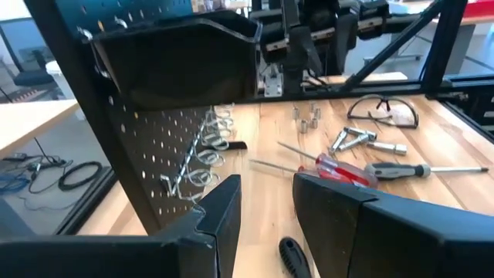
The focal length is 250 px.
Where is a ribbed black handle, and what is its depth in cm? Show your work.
Position in the image: (294, 258)
Edges: (284, 264), (303, 254)
Apparent span = √((303 − 284)² + (264 − 254)²) = 21 px
Real span ≈ 2.6 cm
Depth = focal length × real span / apparent span = 250 × 2.6 / 21 = 31.0 cm
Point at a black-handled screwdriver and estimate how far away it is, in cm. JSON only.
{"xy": [388, 171], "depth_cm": 41.1}
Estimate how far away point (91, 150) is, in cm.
261.1
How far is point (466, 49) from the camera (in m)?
2.18
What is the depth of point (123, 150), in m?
0.21
